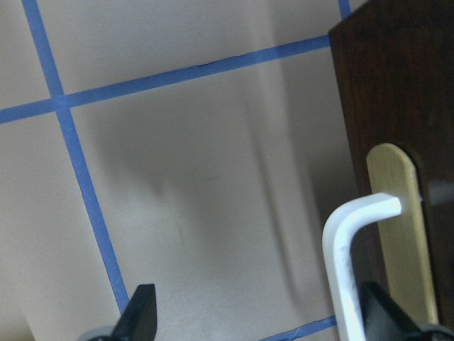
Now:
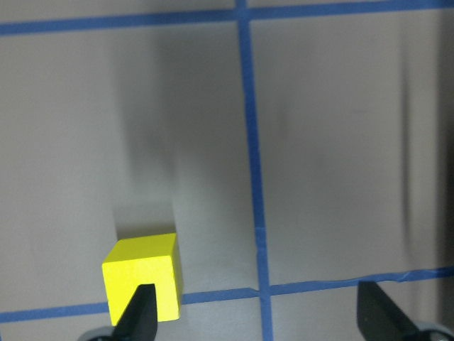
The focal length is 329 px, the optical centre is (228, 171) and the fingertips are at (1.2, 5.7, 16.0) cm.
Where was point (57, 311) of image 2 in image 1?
out of view
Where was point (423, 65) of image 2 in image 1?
[268, 119]
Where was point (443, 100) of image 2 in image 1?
[299, 150]
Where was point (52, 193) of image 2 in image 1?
out of view
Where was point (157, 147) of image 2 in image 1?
out of view
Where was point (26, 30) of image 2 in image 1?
out of view
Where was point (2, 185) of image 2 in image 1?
out of view
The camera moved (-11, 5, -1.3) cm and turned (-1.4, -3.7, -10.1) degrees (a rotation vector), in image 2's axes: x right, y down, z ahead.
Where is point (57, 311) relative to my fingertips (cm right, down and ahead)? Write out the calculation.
Same point in image 1: out of view, so can't triangulate
Depth by eye ≈ 28.8 cm
Right of the camera = (x - centre x) * depth / focal length = (57 - 228) * 28.8 / 329 = -15.0 cm
Down from the camera = (y - centre y) * depth / focal length = (311 - 171) * 28.8 / 329 = 12.3 cm
Offset = (right, down, depth) - fingertips = (-15.0, 12.3, 28.8) - (1.2, 5.7, 16.0) = (-16.2, 6.6, 12.8) cm
Between the fingers? no
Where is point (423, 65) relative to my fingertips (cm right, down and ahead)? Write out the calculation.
Same point in image 1: (268, 119)
Lens distortion: small
With the camera's turn undone = (268, 119) rotated by (1.4, 3.7, 10.1) degrees = (299, 120)
Parallax in x = 299 - 423 = -124 px
Pixels from centre = 299 - 228 = 71 px
Depth = (focal length * move right - pixels from centre * move ahead) / parallax = (329 * (-11) - 71 * (-1.3)) / (-124) = (-3619 - (-92.3)) / (-124) = -3526.7 / (-124) = 28.4 cm
Right of the camera = (x - centre x) * depth / focal length = (423 - 228) * 28.4 / 329 = 16.8 cm
Down from the camera = (y - centre y) * depth / focal length = (65 - 171) * 28.4 / 329 = -9.2 cm
Offset = (right, down, depth) - fingertips = (16.8, -9.2, 28.4) - (1.2, 5.7, 16.0) = (15.6, -14.9, 12.4) cm
Between the fingers? no
